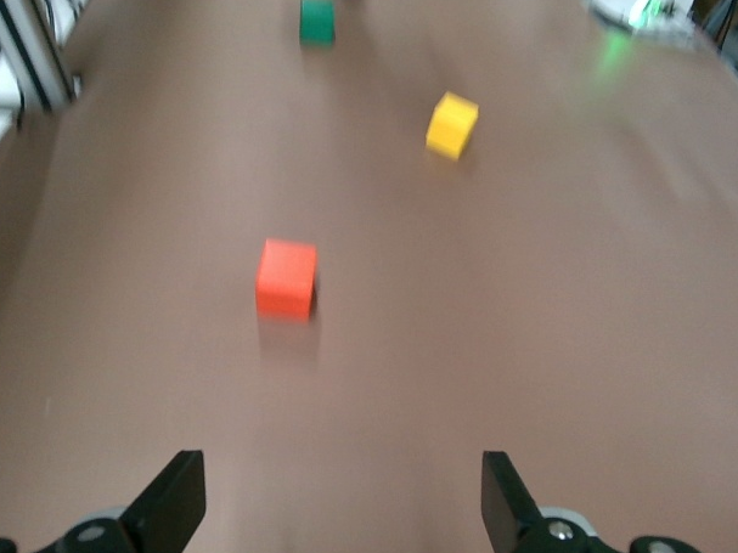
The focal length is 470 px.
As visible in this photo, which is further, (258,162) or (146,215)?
(258,162)

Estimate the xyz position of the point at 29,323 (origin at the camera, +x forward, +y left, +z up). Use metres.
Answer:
(0.407, 0.293, -0.041)

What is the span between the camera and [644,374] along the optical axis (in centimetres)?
48.4

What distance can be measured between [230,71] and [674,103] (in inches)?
29.87

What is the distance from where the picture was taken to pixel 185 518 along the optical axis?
0.134 meters

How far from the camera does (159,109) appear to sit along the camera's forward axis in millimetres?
593

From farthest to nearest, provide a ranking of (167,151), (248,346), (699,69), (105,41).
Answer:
(699,69)
(105,41)
(167,151)
(248,346)

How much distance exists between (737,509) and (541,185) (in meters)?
0.412

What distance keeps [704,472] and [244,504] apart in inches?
16.38

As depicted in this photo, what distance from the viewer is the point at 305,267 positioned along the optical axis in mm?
431

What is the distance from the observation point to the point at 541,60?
841mm

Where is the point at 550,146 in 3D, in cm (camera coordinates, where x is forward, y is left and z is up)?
(69.1, -26.7, 19.2)

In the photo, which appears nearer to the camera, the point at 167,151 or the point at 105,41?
the point at 167,151

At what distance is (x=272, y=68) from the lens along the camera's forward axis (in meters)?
0.684

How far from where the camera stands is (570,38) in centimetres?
91.3

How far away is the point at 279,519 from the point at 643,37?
112.9cm

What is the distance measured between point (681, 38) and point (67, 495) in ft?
4.238

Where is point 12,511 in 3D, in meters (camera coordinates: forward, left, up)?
(0.328, 0.249, -0.164)

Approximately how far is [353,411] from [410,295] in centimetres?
14.0

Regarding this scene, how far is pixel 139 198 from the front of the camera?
0.506 meters

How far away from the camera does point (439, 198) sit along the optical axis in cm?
58.5

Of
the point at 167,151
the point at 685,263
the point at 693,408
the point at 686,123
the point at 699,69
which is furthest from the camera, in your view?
the point at 699,69

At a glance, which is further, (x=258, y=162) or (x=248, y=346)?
(x=258, y=162)
